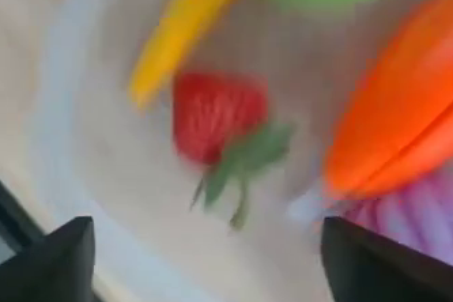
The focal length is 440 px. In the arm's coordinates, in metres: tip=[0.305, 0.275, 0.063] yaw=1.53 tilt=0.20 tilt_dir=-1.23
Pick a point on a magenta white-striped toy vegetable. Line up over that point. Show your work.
Magenta white-striped toy vegetable: at (445, 215)
Spot straight below the gripper: (238, 155)
Error right in the image ≈ 0.068 m
Error up in the image ≈ -0.012 m
Image right, in the arm's axes = (cos(yaw), sin(yaw)) = (cos(1.53), sin(1.53)) = (0.041, 0.999)
Image up, in the arm's axes = (-sin(yaw), cos(yaw)) = (-0.999, 0.041)
Move = error right × image right + error up × image up = 0.068 × (0.041, 0.999) + (-0.012) × (-0.999, 0.041) = (0.015, 0.067) m
Goal = tip + move = (0.305, 0.275) + (0.015, 0.067) = (0.320, 0.342) m
Length of the move = √(0.015² + 0.067²) = 0.069 m
Already lined up (within 0.02 m)? 0.069 ≥ 0.02, so no
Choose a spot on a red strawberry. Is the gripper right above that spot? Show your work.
Red strawberry: at (222, 101)
Spot straight below the gripper: (238, 155)
Error right in the image ≈ -0.007 m
Error up in the image ≈ 0.021 m
Image right, in the arm's axes = (cos(yaw), sin(yaw)) = (cos(1.53), sin(1.53)) = (0.041, 0.999)
Image up, in the arm's axes = (-sin(yaw), cos(yaw)) = (-0.999, 0.041)
Move = error right × image right + error up × image up = -0.007 × (0.041, 0.999) + 0.021 × (-0.999, 0.041) = (-0.021, -0.006) m
Goal = tip + move = (0.305, 0.275) + (-0.021, -0.006) = (0.284, 0.269) m
Length of the move = √((-0.021)² + (-0.006)²) = 0.022 m
Lined up (within 0.02 m)? 0.022 ≥ 0.02, so no
